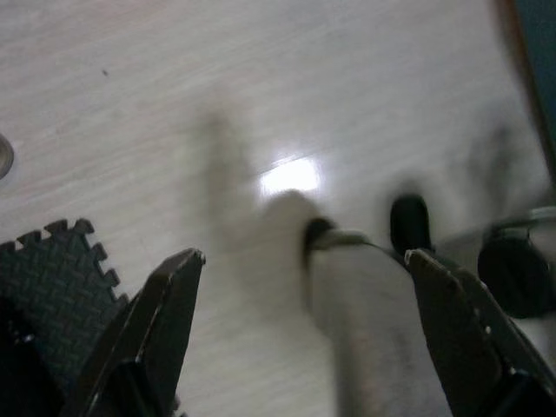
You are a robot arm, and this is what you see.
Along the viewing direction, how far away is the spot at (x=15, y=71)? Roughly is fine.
23 inches

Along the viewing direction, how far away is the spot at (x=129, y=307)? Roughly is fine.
3 inches

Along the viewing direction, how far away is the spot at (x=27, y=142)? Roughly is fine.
23 inches

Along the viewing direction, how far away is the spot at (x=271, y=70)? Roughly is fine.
23 inches

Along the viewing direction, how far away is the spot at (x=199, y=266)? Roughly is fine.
4 inches

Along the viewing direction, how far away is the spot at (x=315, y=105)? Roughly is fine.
23 inches

